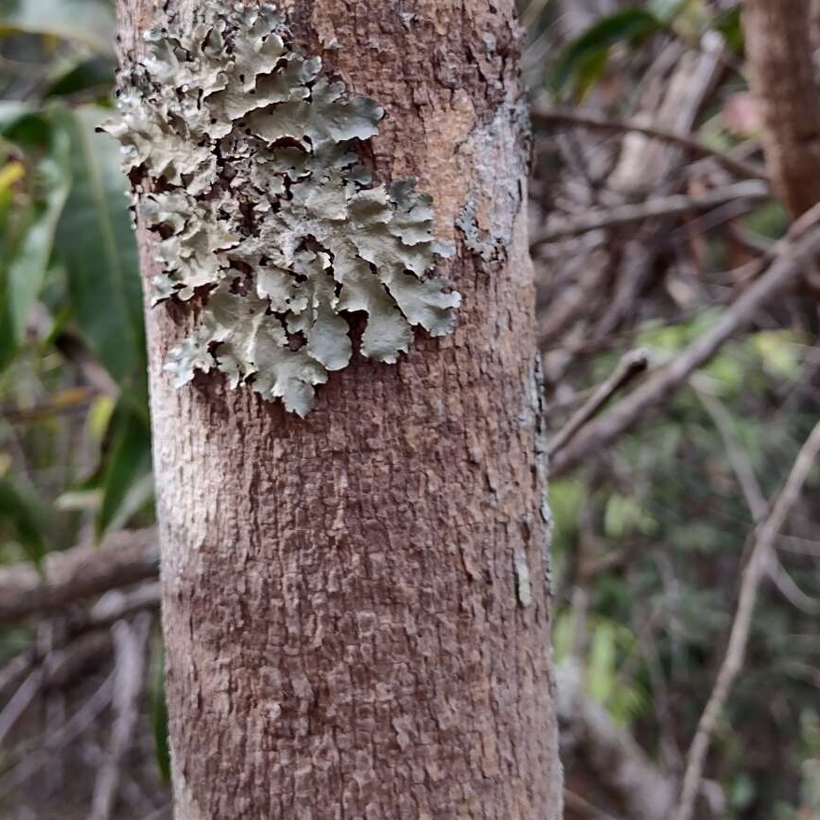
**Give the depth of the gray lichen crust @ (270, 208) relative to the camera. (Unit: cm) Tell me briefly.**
Roughly 35.2 centimetres.

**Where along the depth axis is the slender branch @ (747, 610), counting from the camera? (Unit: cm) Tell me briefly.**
About 68.2 centimetres from the camera.

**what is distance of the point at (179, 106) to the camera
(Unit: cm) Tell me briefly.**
About 35.6 centimetres.

